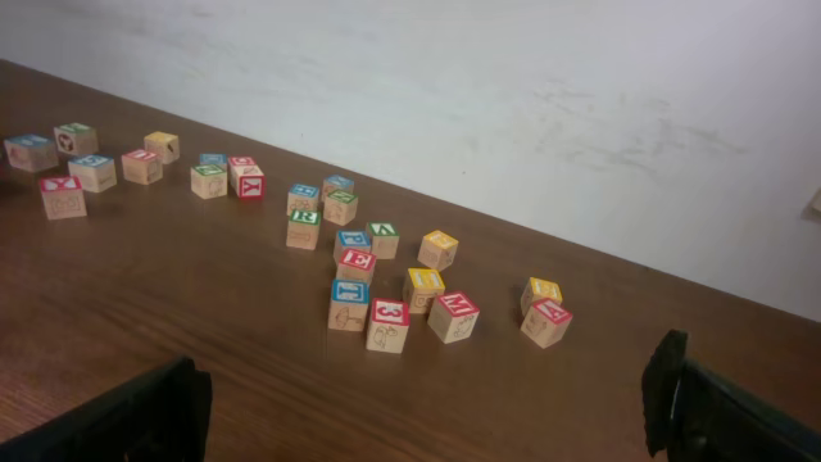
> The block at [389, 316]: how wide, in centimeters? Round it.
3 cm
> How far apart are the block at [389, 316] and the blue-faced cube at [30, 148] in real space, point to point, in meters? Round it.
0.45 m
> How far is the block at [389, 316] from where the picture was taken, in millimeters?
332 mm
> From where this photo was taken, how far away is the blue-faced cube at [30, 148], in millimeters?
451 mm
